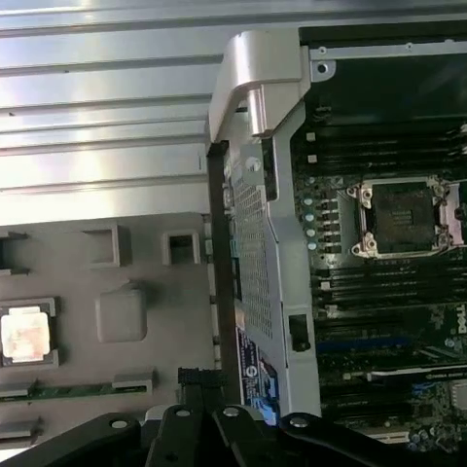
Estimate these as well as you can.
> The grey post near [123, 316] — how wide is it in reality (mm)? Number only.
29
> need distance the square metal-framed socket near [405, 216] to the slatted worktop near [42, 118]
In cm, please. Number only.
36.2
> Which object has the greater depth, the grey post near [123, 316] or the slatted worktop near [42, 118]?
slatted worktop
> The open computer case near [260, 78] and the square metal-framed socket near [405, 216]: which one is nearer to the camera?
open computer case
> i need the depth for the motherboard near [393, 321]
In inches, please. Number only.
14.1
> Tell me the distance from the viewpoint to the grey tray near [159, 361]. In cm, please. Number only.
36.4
